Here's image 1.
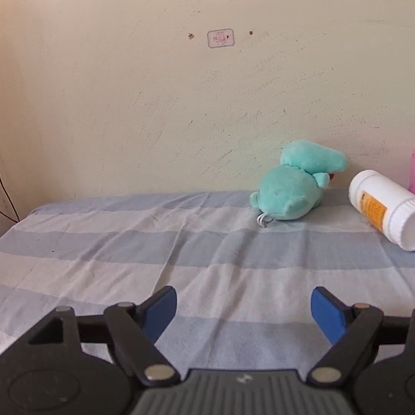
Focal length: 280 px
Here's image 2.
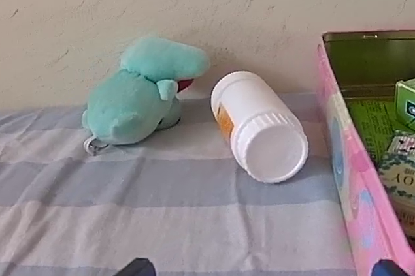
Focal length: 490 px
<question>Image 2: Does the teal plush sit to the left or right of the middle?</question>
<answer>left</answer>
